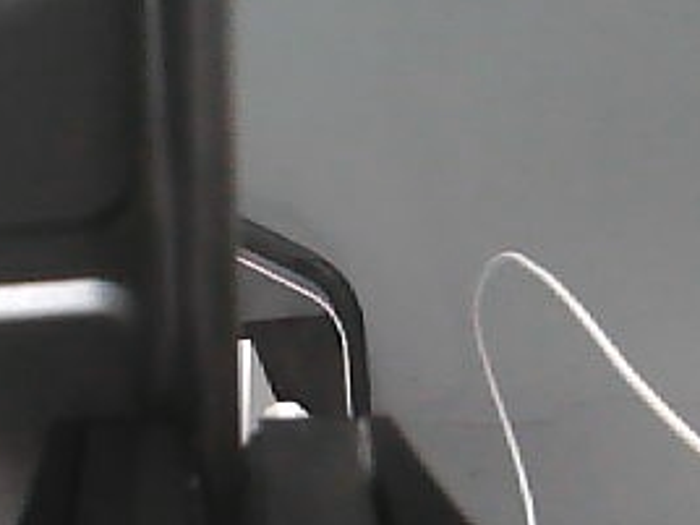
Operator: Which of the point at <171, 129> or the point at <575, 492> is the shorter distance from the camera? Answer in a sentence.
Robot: For the point at <171, 129> versus the point at <575, 492>, closer to the camera is the point at <171, 129>.
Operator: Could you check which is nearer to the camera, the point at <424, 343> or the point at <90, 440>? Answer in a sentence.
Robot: Of the point at <424, 343> and the point at <90, 440>, nearest the camera position is the point at <90, 440>.
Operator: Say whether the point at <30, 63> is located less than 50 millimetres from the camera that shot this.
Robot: no
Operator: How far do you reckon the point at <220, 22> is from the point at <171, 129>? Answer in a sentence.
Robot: A string stretched from the point at <220, 22> to the point at <171, 129> would measure 11 millimetres.
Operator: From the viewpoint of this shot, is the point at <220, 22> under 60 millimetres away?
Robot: no
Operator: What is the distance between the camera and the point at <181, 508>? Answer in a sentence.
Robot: From the viewpoint of this photo, the point at <181, 508> is 105 millimetres away.
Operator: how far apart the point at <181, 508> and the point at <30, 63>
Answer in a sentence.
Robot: The actual distance between the point at <181, 508> and the point at <30, 63> is close to 42 millimetres.
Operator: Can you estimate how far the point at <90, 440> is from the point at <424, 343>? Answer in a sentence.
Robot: The distance separating the point at <424, 343> and the point at <90, 440> is roughly 986 millimetres.
